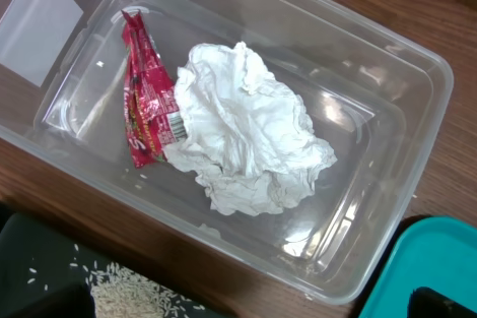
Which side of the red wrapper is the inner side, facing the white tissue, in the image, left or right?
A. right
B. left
A
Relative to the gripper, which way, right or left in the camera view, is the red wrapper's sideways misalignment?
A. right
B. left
B
